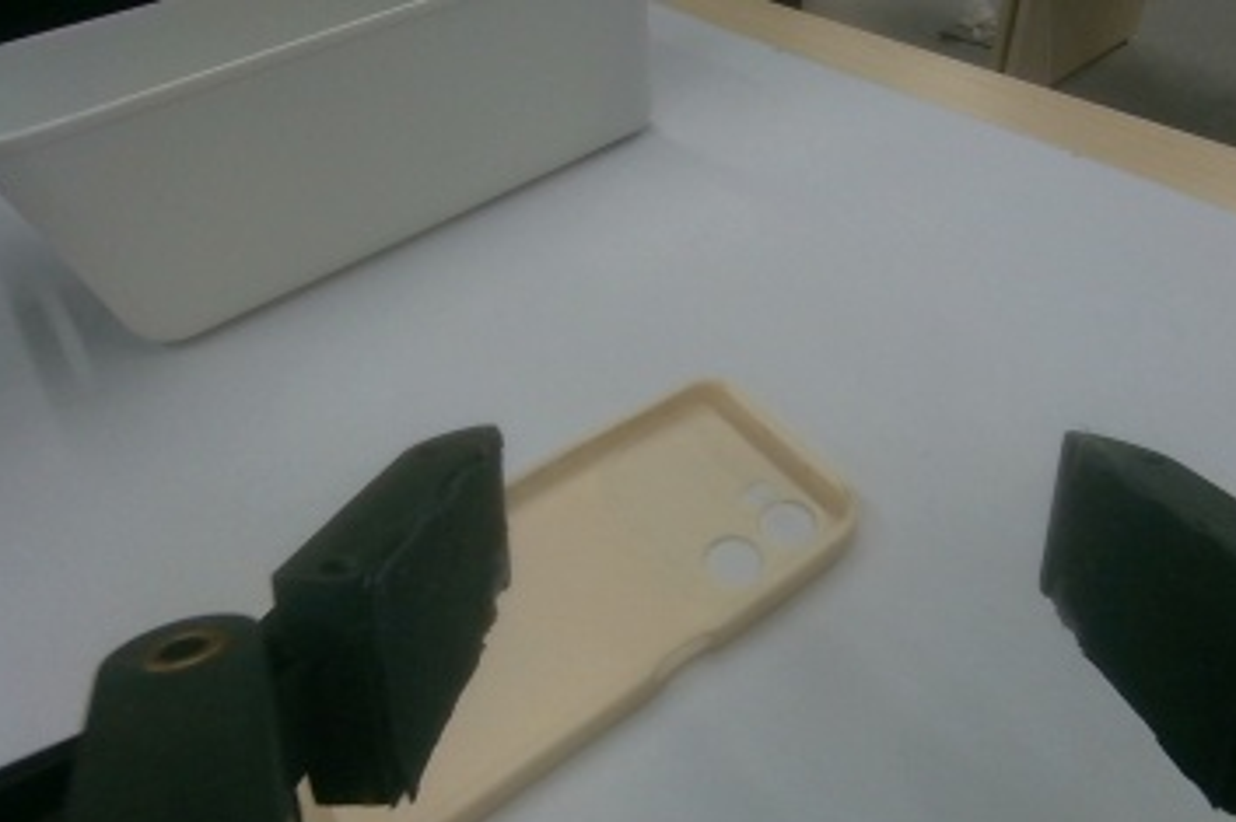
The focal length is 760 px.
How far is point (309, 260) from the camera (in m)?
0.320
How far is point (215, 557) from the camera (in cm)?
23.9
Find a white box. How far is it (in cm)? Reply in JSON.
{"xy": [225, 141], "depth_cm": 27.6}
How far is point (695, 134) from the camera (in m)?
0.396
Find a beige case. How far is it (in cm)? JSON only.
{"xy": [684, 519], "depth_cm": 23.5}
